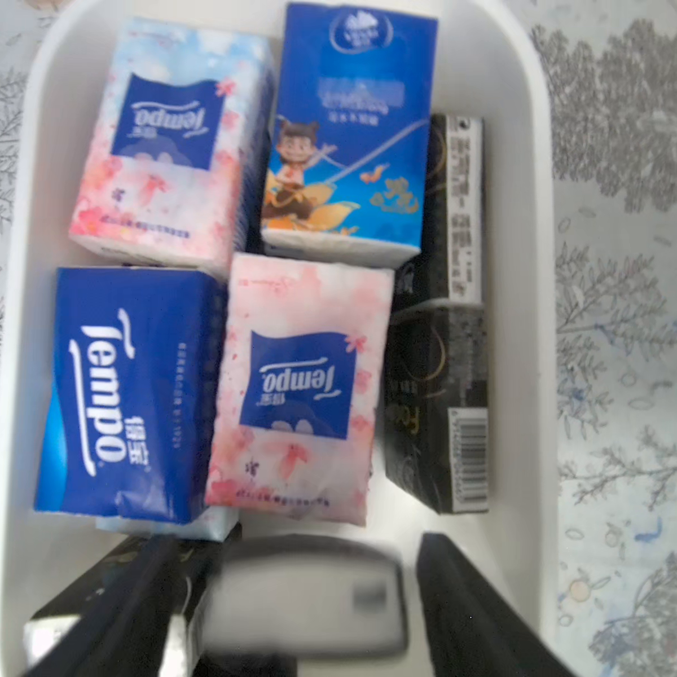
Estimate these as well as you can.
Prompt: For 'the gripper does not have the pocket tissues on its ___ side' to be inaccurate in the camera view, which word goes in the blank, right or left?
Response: left

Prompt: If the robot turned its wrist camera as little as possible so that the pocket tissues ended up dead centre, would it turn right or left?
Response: left

